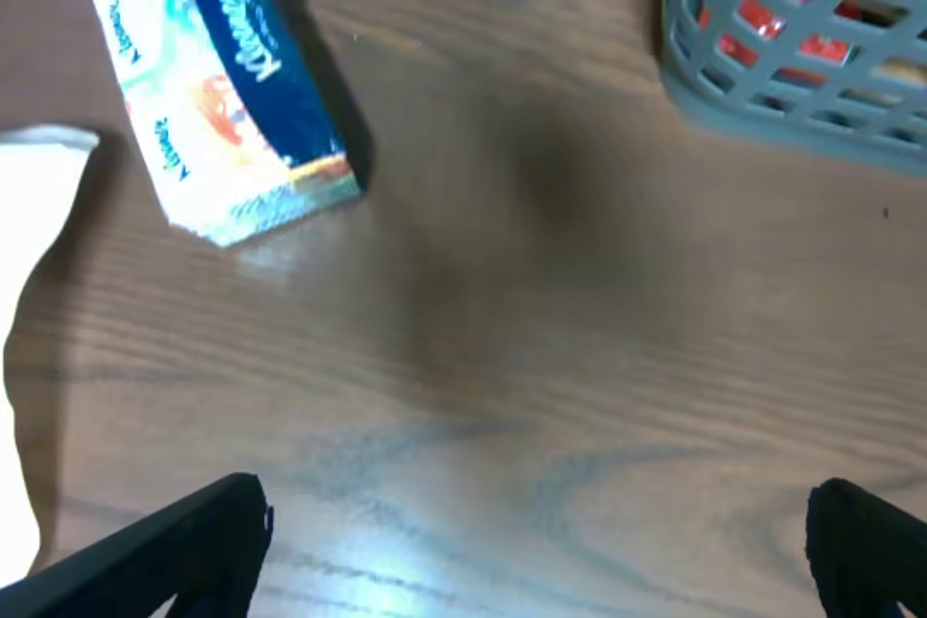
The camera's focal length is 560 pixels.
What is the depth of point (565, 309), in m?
0.286
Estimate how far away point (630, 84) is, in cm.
31.4
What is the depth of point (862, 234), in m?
0.315
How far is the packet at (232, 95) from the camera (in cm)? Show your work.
True span ≈ 7.2 cm
Edges: (134, 133), (304, 69)
Apparent span = sqrt((304 - 134)^2 + (133 - 69)^2) = 182 px
Distance from the camera = focal length * true span / apparent span = 560 * 7.2 / 182 = 22.2 cm
